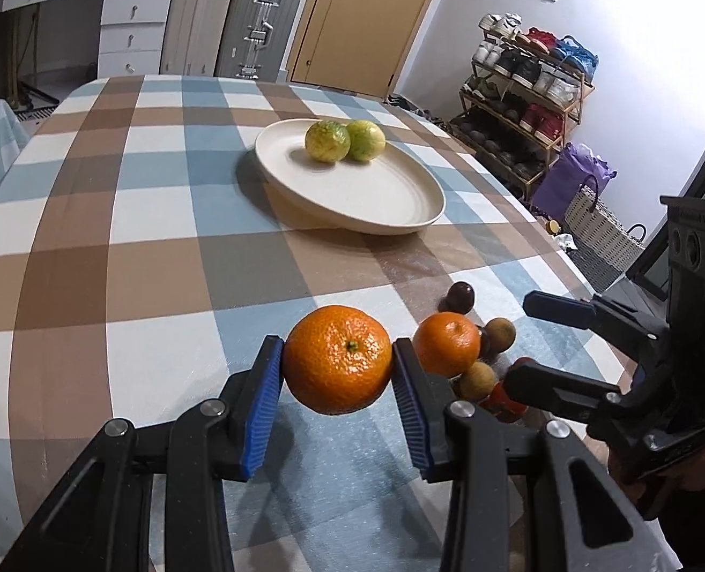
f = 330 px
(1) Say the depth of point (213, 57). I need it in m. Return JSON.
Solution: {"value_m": 1.254}
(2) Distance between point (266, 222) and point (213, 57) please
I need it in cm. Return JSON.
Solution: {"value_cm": 161.0}
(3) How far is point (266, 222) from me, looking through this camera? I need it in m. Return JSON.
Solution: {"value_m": 0.248}
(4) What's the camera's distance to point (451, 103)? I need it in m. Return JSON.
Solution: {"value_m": 2.024}
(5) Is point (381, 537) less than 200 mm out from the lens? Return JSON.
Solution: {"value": true}
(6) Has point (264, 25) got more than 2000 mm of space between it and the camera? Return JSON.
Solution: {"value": false}
